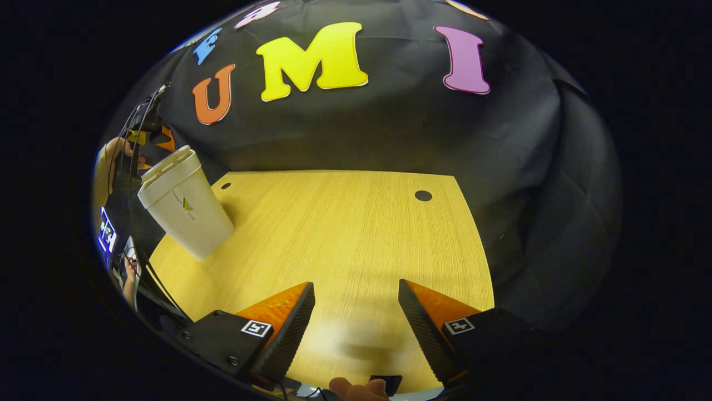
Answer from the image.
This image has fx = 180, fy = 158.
The spot at pixel [233, 278] is at a depth of 33.1 centimetres.
Between the spot at pixel [213, 205] and the spot at pixel [399, 161], the object deeper in the scene is the spot at pixel [399, 161].
Relative to the camera, the spot at pixel [416, 309] sits at a depth of 9.7 centimetres.
